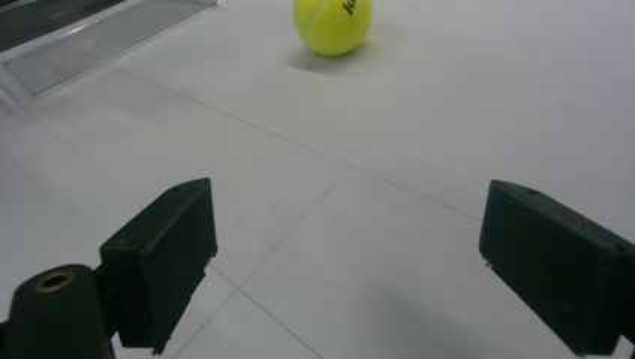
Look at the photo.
Operator: Tell me the distance from the camera to the ball located at column 334, row 24. Answer in meters.
Robot: Approximately 0.252 m.
Operator: Tell me the distance from the camera to pixel column 598, row 44. Answer in meters.
Robot: Approximately 0.243 m.
Operator: Tell me the distance from the camera to pixel column 41, row 109. Answer in meters.
Robot: Approximately 0.310 m.
Operator: Tell me the distance from the camera to pixel column 448, row 208. Answer in meters.
Robot: Approximately 0.165 m.
Operator: Tell me the distance from the camera to pixel column 459, row 57. Answer in meters.
Robot: Approximately 0.259 m.
Operator: Tell me the distance from the camera to pixel column 547, row 289. Answer in meters.
Robot: Approximately 0.073 m.
Operator: depth of pixel column 125, row 102
Answer in meters.
Robot: Roughly 0.296 m.
